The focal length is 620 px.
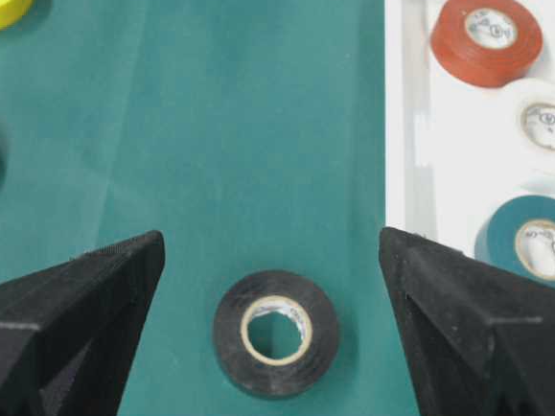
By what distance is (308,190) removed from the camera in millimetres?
371

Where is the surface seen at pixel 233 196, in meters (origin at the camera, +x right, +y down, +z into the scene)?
(-0.026, -0.006, 0.365)

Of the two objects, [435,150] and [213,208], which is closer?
[213,208]

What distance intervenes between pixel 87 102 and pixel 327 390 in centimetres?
22.3

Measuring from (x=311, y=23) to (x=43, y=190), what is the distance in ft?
0.682

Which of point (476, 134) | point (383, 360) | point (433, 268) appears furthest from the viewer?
point (476, 134)

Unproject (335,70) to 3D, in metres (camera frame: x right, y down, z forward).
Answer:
(0.039, -0.091, 0.413)

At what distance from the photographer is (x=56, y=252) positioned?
1.111 feet

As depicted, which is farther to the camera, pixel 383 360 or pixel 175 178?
pixel 175 178

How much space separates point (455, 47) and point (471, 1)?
4.2 centimetres

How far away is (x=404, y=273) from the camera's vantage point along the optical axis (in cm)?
13.3

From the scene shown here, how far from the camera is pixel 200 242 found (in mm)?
350

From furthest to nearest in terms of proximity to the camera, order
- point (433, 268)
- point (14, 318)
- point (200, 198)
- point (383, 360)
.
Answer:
1. point (200, 198)
2. point (383, 360)
3. point (433, 268)
4. point (14, 318)

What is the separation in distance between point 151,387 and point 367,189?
168mm

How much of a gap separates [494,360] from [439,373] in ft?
0.109

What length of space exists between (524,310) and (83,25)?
380 millimetres

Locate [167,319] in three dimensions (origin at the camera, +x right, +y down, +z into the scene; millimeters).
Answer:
(-58, 59, 328)

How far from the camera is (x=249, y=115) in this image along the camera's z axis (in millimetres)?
391

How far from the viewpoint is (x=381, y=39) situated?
0.428 m

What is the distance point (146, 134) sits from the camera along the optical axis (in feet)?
1.237

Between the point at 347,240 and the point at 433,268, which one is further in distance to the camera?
the point at 347,240

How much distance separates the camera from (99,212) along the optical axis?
352 mm

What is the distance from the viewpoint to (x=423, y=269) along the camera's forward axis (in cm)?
12.0
